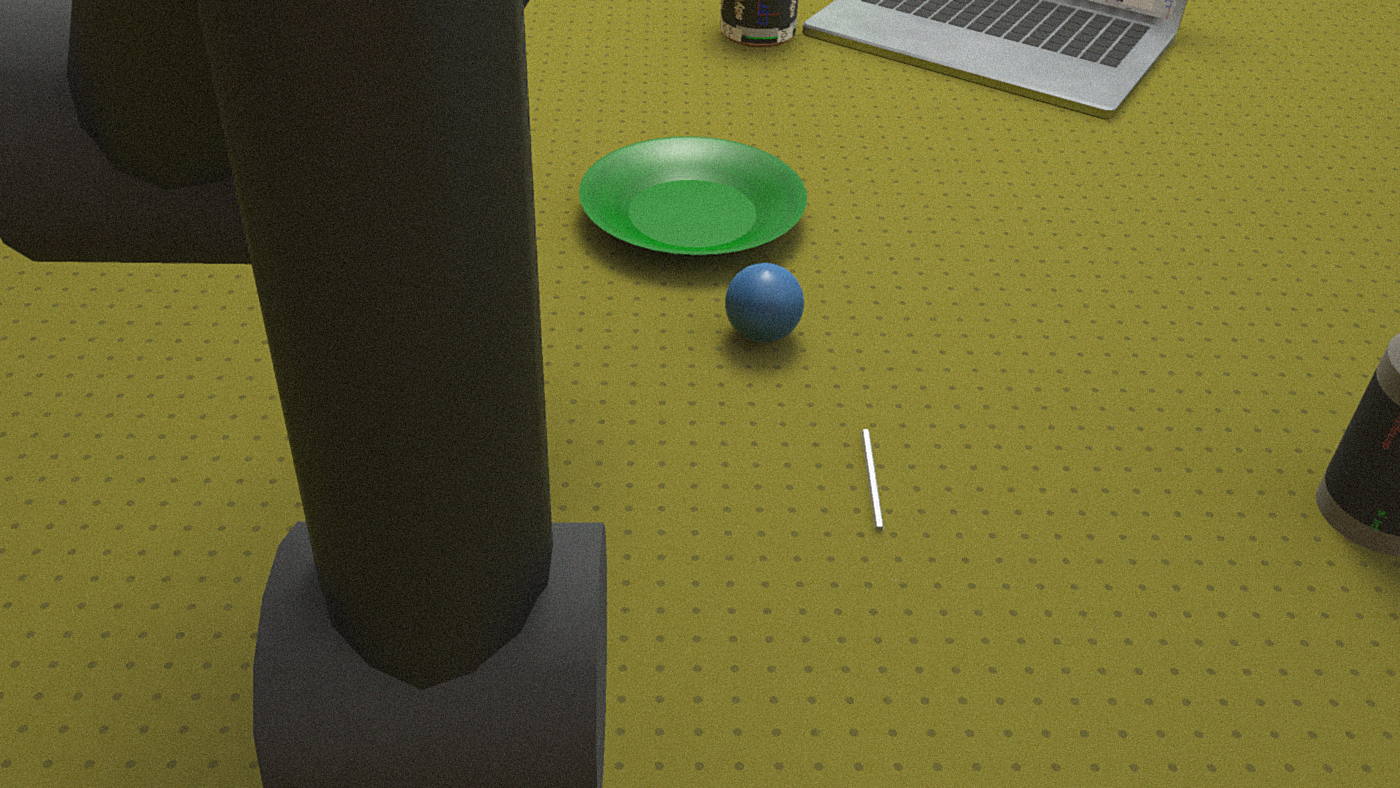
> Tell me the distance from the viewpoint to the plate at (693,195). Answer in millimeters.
957
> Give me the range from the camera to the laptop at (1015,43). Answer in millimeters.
1176
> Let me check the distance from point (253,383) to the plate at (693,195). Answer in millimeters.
363
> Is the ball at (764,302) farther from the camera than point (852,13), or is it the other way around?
point (852,13)
